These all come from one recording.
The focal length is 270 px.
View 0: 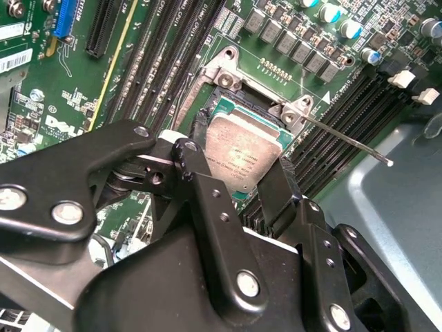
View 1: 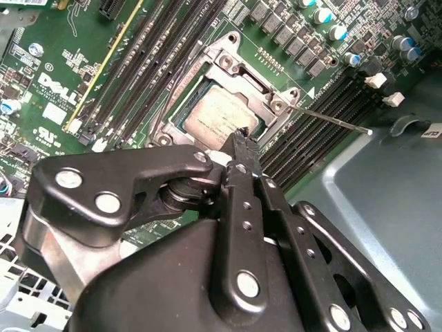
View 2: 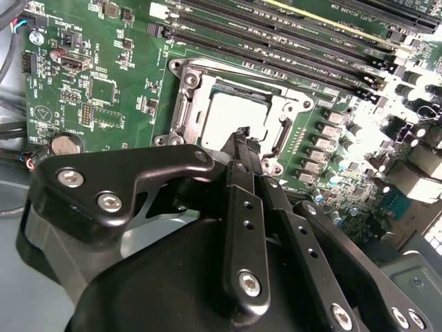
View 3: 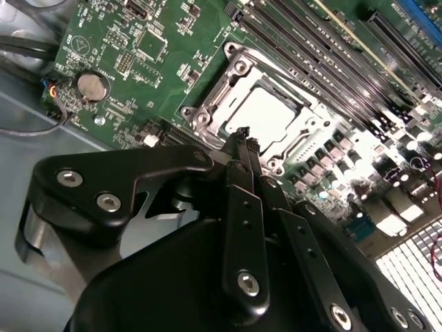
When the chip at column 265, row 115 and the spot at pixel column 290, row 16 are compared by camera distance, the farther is the chip at column 265, row 115.
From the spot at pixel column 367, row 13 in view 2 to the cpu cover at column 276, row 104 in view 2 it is 7.4 centimeters.
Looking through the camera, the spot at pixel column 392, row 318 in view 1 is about 7.9 centimeters away.
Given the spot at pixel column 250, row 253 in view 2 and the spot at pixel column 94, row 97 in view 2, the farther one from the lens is the spot at pixel column 94, row 97 in view 2.
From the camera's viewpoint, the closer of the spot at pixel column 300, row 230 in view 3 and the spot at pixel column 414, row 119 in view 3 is the spot at pixel column 300, row 230 in view 3.
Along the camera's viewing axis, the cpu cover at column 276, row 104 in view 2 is 18.5 centimeters out.
